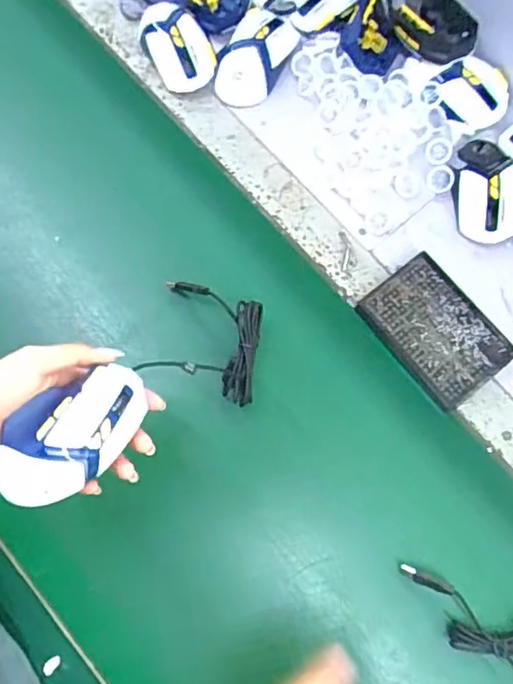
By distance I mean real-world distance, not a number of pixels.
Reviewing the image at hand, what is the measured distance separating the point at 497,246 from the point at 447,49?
214 mm

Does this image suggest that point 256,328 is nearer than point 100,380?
No

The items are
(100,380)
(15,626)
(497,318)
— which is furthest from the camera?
(497,318)

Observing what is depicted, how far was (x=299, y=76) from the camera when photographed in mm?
623

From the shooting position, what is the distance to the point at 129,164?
62.2cm

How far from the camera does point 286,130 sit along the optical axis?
610 mm

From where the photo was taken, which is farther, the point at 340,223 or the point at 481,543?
the point at 340,223

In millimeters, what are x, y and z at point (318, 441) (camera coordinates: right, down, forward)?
(61, 97, 543)

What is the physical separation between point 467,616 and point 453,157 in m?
0.450

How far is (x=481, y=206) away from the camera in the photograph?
566 mm

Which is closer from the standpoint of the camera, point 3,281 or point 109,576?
point 109,576

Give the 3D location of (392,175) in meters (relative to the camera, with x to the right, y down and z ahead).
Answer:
(0.143, -0.175, 0.588)

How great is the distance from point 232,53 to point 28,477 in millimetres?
468

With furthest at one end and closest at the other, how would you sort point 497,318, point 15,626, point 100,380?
point 497,318 → point 15,626 → point 100,380

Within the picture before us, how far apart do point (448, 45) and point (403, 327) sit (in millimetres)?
304

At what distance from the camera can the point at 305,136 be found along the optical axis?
0.606m

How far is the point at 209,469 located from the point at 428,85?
1.507 feet

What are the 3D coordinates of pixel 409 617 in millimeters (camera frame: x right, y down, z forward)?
(138, 249, 500)

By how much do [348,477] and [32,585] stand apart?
0.308 metres

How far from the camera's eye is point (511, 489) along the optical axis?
523 millimetres

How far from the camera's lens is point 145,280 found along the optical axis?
0.573 meters

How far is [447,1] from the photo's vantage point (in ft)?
1.921

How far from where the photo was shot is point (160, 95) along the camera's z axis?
2.036 feet
